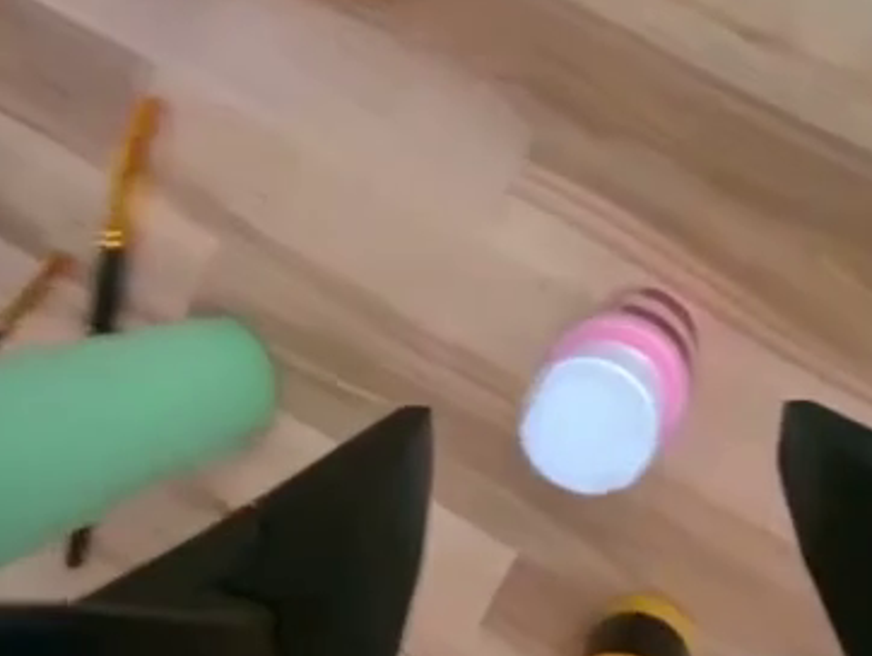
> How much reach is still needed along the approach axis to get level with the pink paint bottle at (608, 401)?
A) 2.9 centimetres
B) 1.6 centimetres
A)
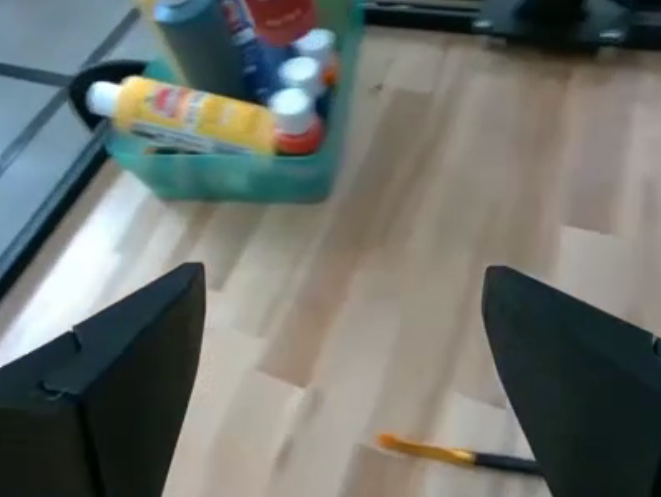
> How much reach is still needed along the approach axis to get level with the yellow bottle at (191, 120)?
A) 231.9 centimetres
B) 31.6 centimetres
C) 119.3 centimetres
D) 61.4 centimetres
B)
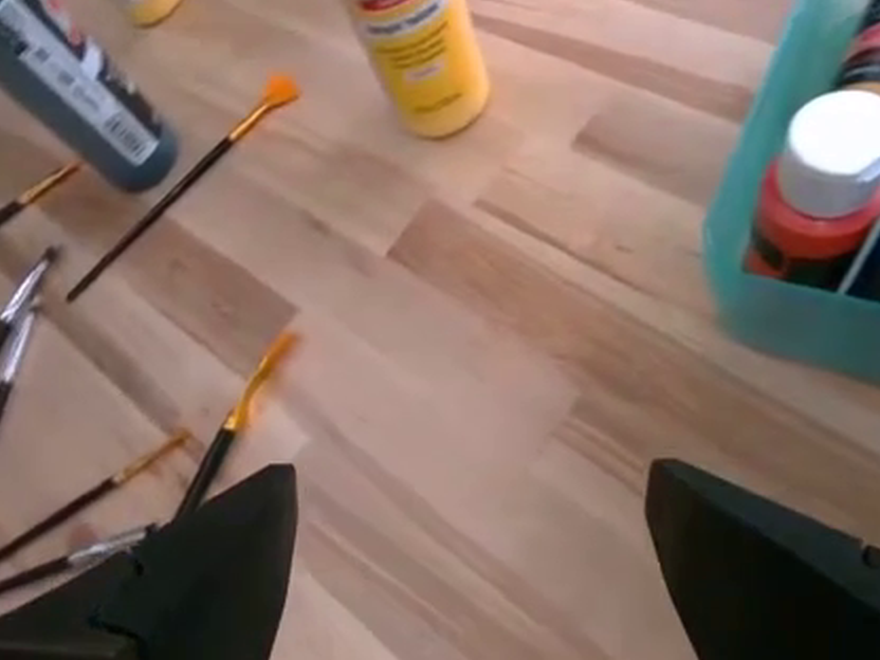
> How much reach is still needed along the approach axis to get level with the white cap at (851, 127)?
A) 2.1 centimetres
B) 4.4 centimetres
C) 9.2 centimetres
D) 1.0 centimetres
C)
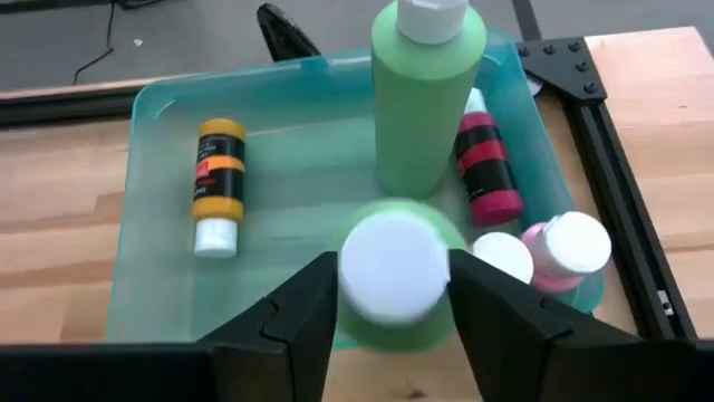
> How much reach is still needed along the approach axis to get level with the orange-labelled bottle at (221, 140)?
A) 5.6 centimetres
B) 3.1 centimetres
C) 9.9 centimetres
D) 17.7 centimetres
D)
